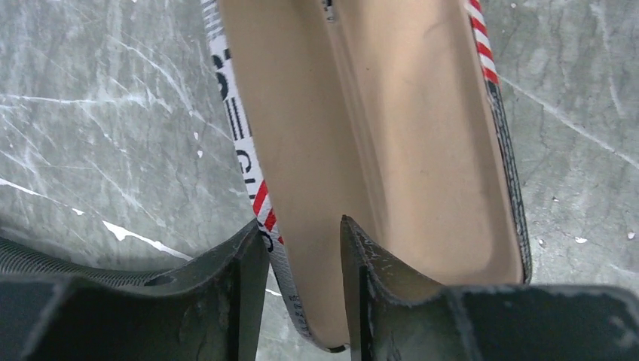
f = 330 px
1. Identify whether the case located at (377, 112) is left or right of the gripper in the image.
[A] left
[B] right
[B]
2. How much farther forward along the gripper's pointing direction is the case located at (377, 112) than the fingertips?
[A] 4 centimetres
[B] 8 centimetres
[C] 17 centimetres
[A]
